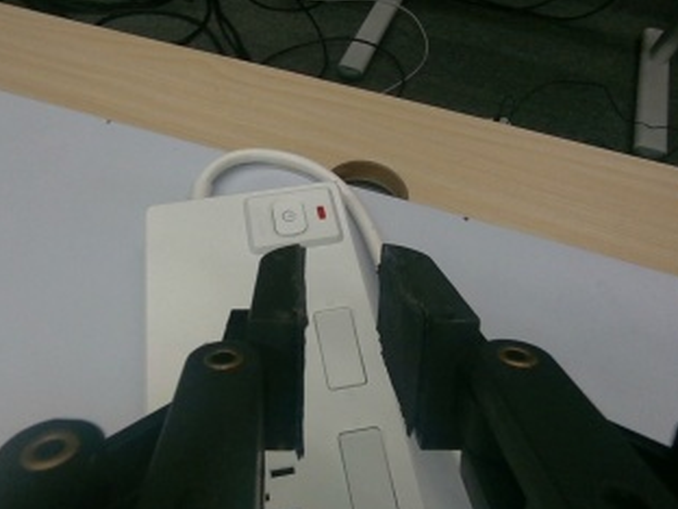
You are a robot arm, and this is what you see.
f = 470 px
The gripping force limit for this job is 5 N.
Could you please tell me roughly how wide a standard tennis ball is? A standard tennis ball is about 6.7 cm in diameter.
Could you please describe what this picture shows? Dark gripper fingers are positioned over a white power strip on a pale tabletop with a wood-coloured edge, with cables on the floor beyond.
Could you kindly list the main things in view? Power strip, white cord, gripper, table, floor cables
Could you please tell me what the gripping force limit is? 5 N
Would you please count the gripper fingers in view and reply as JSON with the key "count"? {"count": 2}
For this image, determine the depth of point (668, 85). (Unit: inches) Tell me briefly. Judging by eye, point (668, 85) is 51.5 in from the camera.
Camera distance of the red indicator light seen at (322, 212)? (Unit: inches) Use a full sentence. The red indicator light seen at (322, 212) is at a depth of 7.9 in.
